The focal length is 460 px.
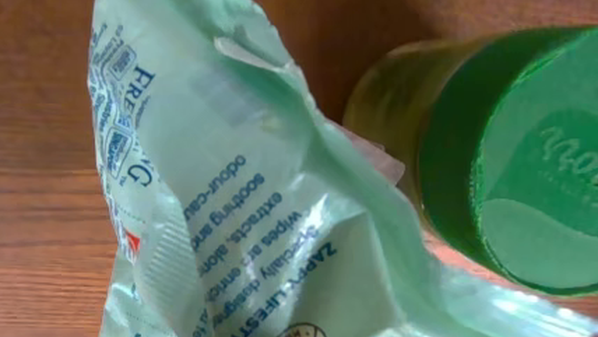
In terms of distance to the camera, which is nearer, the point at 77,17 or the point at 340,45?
the point at 77,17

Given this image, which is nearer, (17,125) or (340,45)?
(17,125)

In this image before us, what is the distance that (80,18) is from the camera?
0.153 metres

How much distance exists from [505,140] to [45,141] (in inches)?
5.87

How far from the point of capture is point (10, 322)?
16.7 cm

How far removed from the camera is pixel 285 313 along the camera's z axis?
71 millimetres

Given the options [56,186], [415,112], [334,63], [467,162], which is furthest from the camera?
[334,63]

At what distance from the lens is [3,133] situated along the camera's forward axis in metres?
0.153

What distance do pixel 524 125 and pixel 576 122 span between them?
0.044 feet

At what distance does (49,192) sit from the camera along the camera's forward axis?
6.36 inches

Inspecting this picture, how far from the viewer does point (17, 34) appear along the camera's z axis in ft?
0.487

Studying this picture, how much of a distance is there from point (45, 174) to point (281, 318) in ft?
0.428

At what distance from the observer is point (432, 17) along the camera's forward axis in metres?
0.190

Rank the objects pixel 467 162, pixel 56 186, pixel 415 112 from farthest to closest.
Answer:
pixel 56 186
pixel 415 112
pixel 467 162

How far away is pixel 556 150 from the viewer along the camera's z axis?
122 mm

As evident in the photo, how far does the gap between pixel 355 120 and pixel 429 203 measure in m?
0.052

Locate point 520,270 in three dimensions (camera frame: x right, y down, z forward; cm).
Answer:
(5.8, 2.7, 12.7)

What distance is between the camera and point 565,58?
11.2 cm

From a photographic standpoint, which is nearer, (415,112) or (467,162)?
(467,162)

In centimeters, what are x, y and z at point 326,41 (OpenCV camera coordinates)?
(1.0, -4.9, 18.0)

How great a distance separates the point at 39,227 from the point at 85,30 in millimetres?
76

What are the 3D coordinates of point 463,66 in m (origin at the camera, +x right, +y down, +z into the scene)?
(0.044, -0.028, 0.131)
